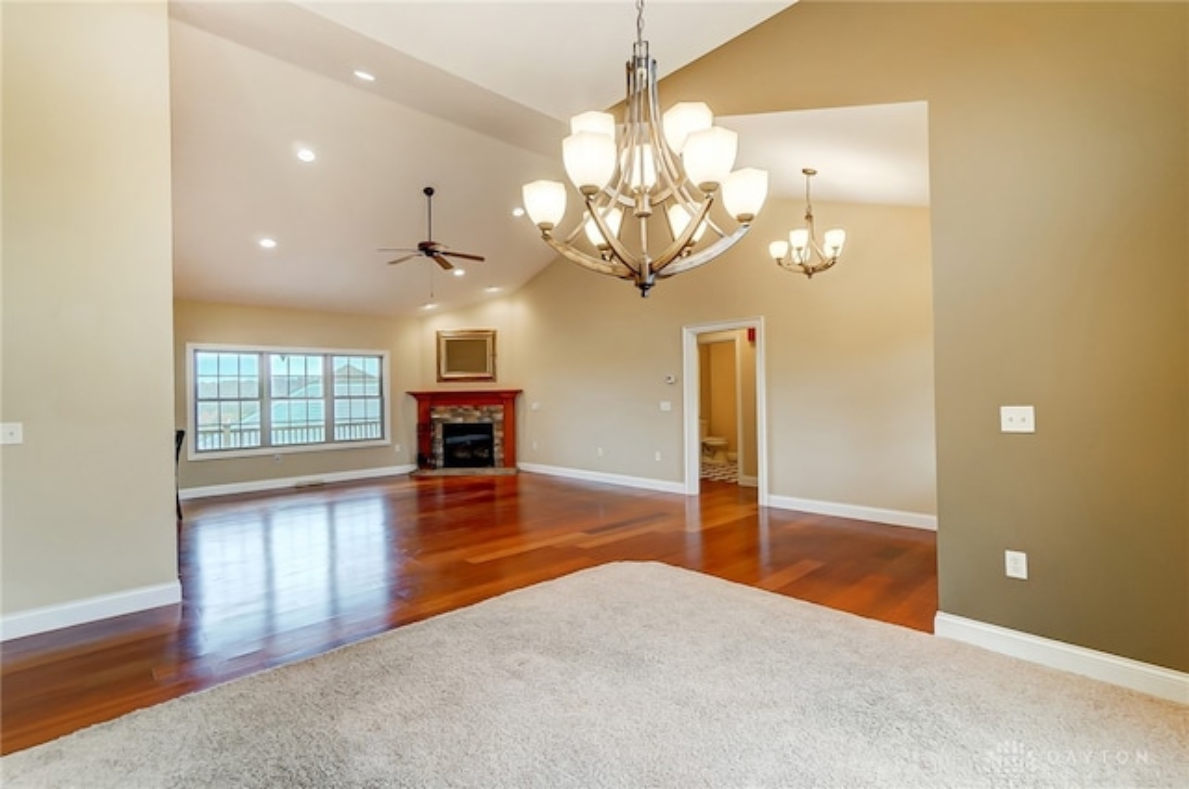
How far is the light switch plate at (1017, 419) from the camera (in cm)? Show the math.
Opposite edges: (999, 419), (1035, 419)
Real span ≈ 16.5 cm
Span in the image = 1035 - 999 = 36 px
Focal length ≈ 550 px
Distance = focal length · real span / span in the image = 550 · 16.5 / 36 = 252.1 cm
